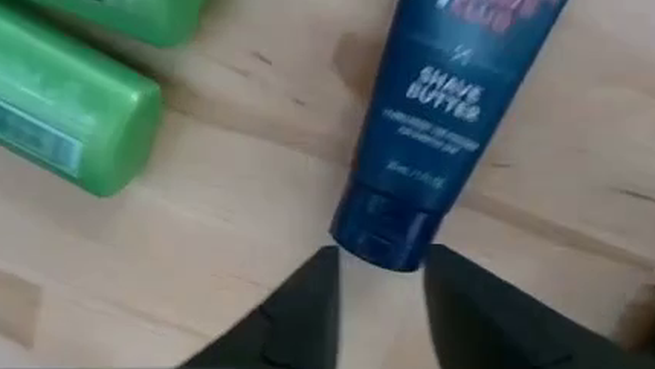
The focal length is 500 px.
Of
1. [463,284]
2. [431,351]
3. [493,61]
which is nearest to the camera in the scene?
[463,284]

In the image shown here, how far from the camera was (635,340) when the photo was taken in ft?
0.503

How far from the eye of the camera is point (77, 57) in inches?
5.35

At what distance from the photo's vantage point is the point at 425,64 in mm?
120

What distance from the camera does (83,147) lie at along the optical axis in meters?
0.135

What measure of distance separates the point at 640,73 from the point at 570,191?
0.120 feet

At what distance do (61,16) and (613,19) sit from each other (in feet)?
0.501

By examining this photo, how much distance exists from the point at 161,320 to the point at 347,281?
7.2 centimetres

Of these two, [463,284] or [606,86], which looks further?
[606,86]

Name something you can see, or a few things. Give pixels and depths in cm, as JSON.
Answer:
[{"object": "green bottles", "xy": [11, 78], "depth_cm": 13.3}, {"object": "dark blue tube", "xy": [471, 70], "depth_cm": 11.9}]

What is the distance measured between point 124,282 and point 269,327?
130 millimetres

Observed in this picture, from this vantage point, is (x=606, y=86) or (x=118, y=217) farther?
(x=118, y=217)

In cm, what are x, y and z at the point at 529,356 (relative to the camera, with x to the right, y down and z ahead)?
(2.5, 2.1, 6.0)

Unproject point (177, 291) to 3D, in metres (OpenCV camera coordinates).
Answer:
(-0.053, 0.038, 0.177)

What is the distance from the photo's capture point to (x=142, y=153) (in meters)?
0.149

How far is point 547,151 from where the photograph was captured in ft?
0.458

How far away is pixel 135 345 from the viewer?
0.618 ft

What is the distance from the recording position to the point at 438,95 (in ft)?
0.392
